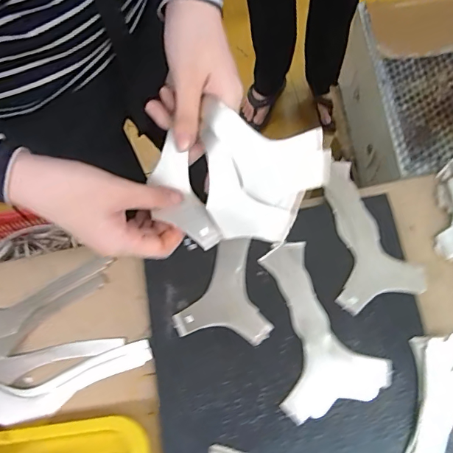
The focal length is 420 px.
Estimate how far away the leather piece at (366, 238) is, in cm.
48.8
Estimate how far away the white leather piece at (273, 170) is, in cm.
36.1
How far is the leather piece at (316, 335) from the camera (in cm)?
46.2
